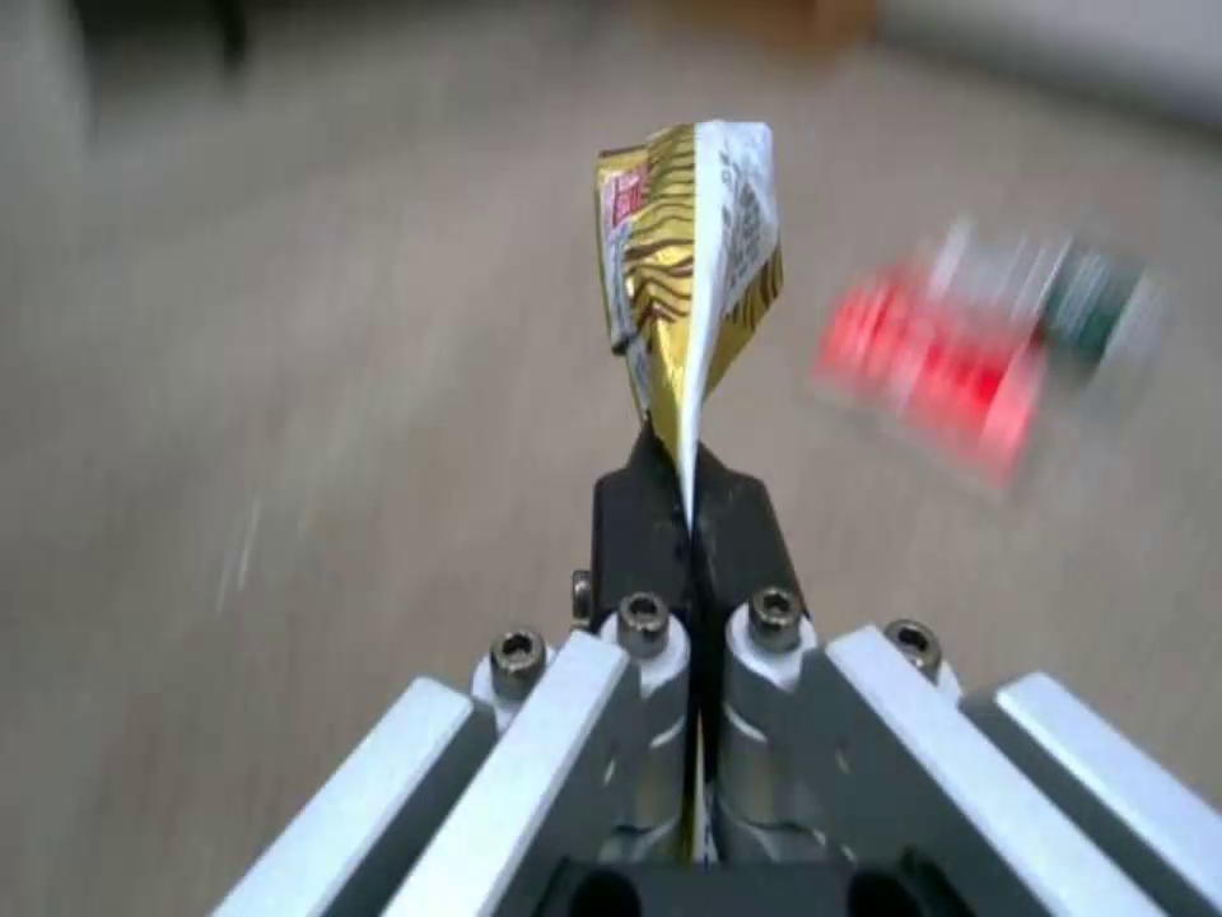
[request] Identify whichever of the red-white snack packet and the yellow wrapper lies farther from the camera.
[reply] The red-white snack packet.
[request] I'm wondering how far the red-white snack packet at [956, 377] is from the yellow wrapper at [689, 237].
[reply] Approximately 17.2 in.
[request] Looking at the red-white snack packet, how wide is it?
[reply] Approximately 4.2 in.
